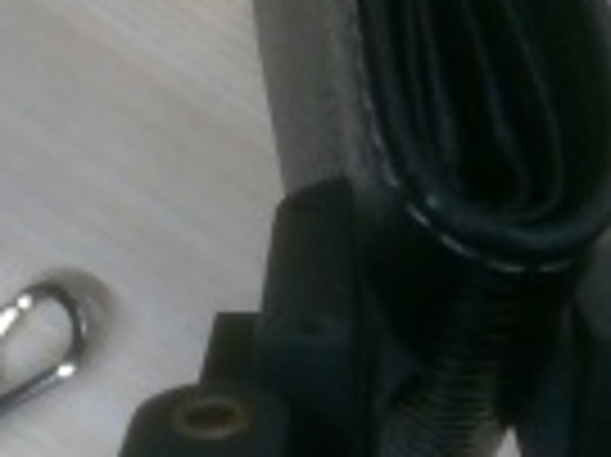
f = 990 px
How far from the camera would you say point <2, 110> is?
Roughly 21.4 cm
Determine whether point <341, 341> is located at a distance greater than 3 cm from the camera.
Yes
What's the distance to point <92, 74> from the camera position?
Roughly 20.9 cm
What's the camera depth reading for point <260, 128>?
Roughly 20.5 cm
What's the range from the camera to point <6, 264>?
Roughly 22.1 cm
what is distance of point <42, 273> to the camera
Roughly 22.0 cm
